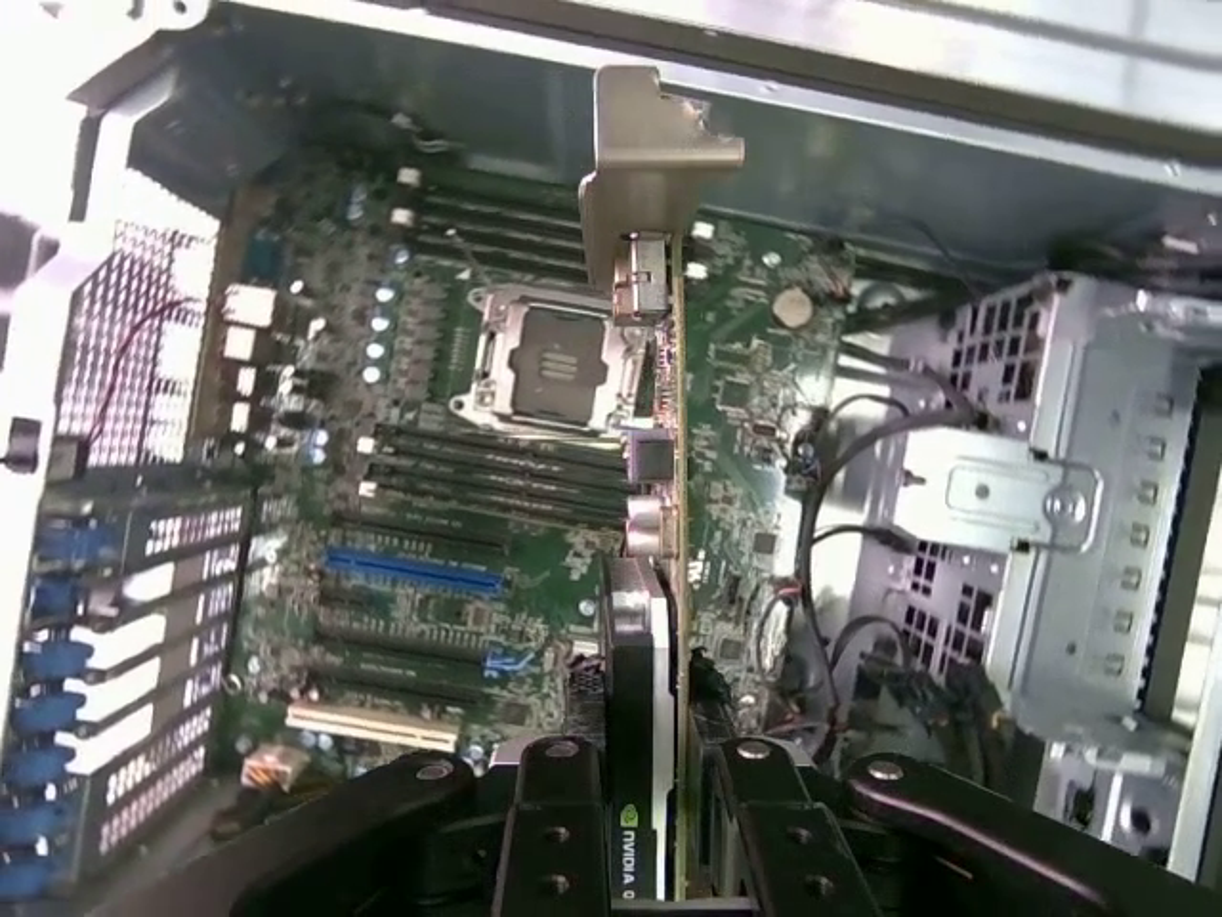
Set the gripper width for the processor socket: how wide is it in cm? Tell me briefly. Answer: Roughly 8.4 cm.
